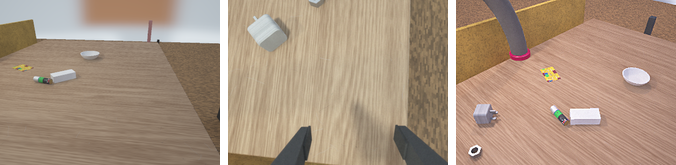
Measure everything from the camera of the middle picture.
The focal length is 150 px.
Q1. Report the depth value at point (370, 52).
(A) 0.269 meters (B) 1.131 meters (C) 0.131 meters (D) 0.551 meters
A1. A

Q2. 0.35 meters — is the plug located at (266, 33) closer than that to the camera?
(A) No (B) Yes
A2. B

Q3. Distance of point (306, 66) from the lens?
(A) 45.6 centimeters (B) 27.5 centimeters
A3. B

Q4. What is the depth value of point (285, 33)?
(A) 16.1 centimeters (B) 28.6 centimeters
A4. B

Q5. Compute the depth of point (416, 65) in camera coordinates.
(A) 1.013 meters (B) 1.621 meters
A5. A

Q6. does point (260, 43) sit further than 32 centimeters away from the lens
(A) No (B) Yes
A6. A

